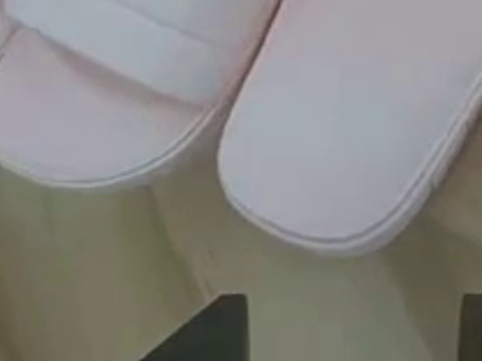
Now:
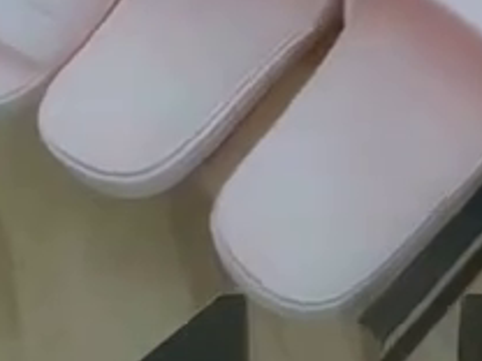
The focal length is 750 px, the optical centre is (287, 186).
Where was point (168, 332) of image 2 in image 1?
[388, 348]
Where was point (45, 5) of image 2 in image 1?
[194, 31]
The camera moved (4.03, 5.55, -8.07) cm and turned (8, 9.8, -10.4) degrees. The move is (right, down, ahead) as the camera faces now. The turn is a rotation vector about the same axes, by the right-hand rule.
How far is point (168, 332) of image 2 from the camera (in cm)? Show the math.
Same point in image 1: (388, 348)
Lens distortion: small
With the camera's turn undone = (388, 348) rotated by (-8, -9.8, 10.4) degrees = (219, 465)
Parallax in y = 465 - 332 = 133 px
Pixels from centre = 465 - 186 = 279 px
Depth = (focal length × move down - pixels from centre × move ahead) / parallax = (750 × 5.55 - 279 × (-8.07)) / 133 = (4162.5 - (-2251.53)) / 133 = 6414.03 / 133 = 48.2 cm
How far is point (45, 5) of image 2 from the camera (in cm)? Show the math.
Same point in image 1: (194, 31)
Lens distortion: small
With the camera's turn undone = (194, 31) rotated by (-8, -9.8, 10.4) degrees = (84, 108)
Parallax in y = 108 - 5 = 103 px
Pixels from centre = 108 - 186 = -78 px
Depth = (focal length × move down - pixels from centre × move ahead) / parallax = (750 × 5.55 - (-78) × (-8.07)) / 103 = (4162.5 - 629.46) / 103 = 3533.04 / 103 = 34.3 cm
